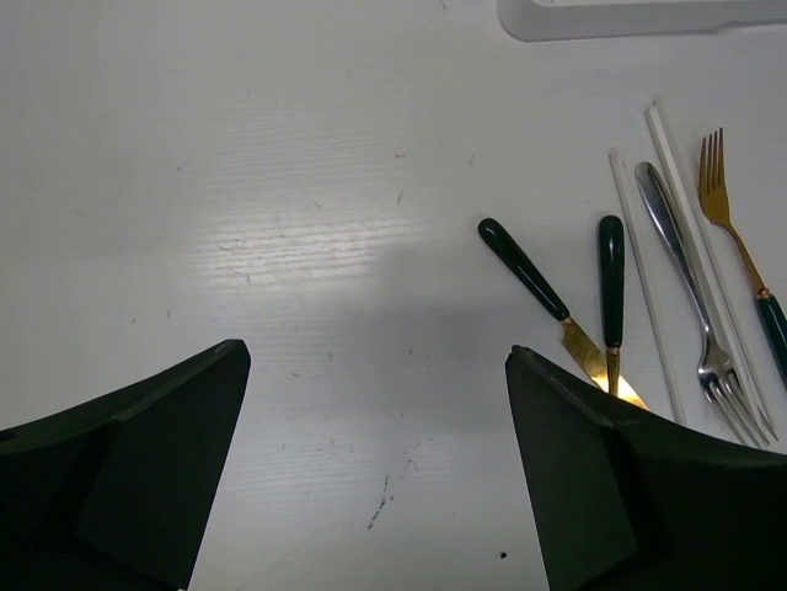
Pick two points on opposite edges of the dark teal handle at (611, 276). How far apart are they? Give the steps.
Real span: about 8.3 cm
Edges: (611, 216), (611, 346)
Apparent span = 346 - 216 = 130 px
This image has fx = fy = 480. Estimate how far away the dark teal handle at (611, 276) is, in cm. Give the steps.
Depth = focal length * real span / apparent span = 480 * 8.3 / 130 = 30.6 cm
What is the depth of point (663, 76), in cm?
30.3
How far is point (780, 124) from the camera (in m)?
0.306
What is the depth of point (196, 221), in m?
0.307
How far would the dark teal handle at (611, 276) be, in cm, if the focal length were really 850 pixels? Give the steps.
Depth = focal length * real span / apparent span = 850 * 8.3 / 130 = 54.3 cm
